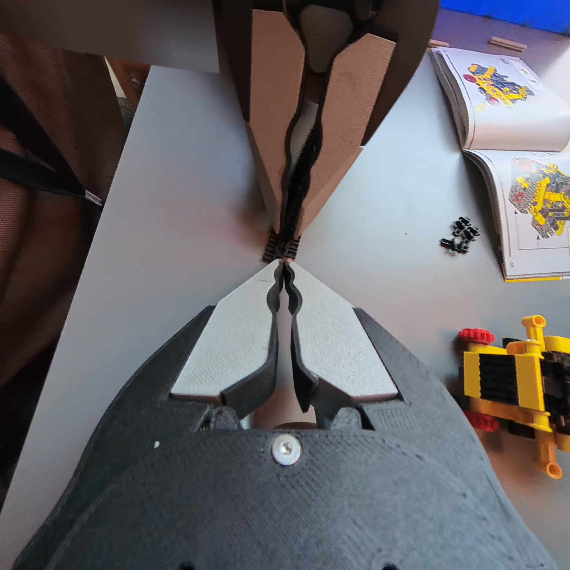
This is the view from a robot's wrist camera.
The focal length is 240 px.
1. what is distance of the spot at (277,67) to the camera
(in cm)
about 11.2 centimetres
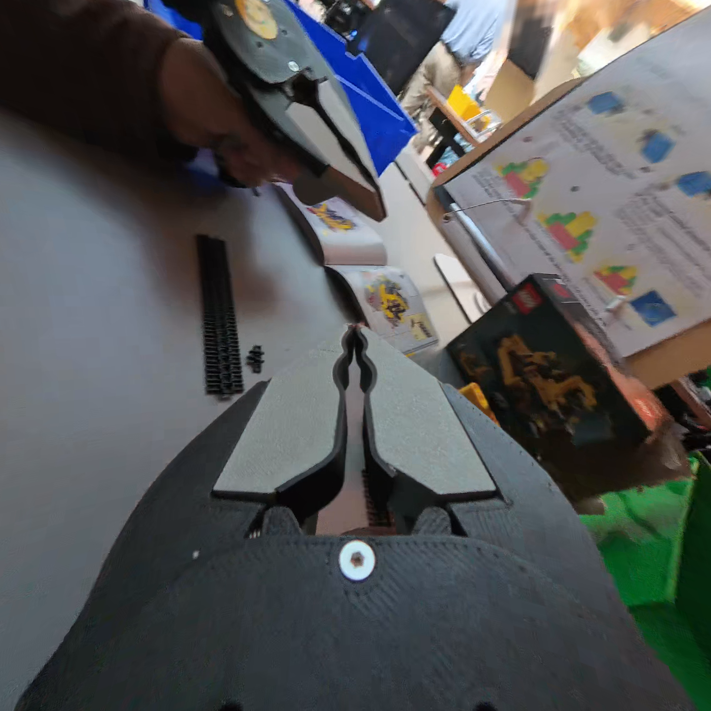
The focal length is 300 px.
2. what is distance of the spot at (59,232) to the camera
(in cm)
about 17.9 centimetres
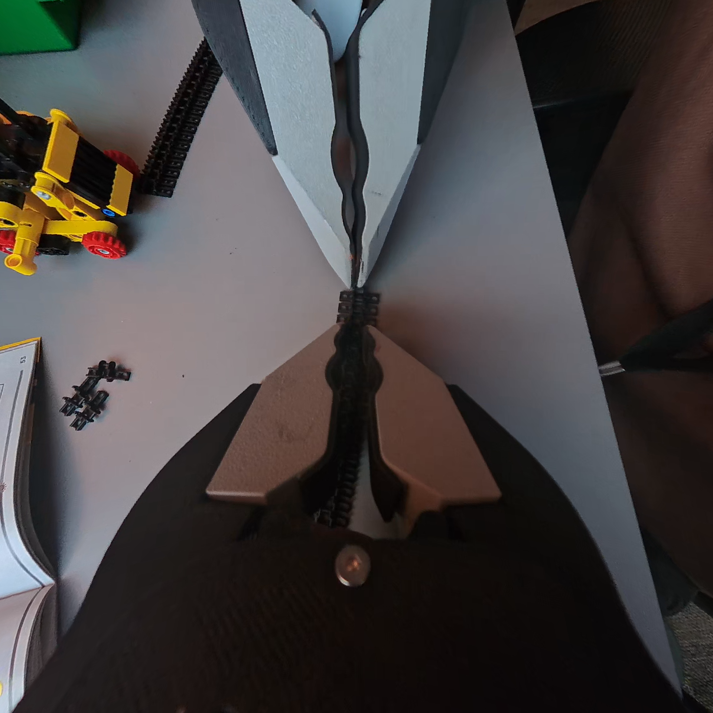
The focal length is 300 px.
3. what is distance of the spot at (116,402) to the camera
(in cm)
about 15.2 centimetres
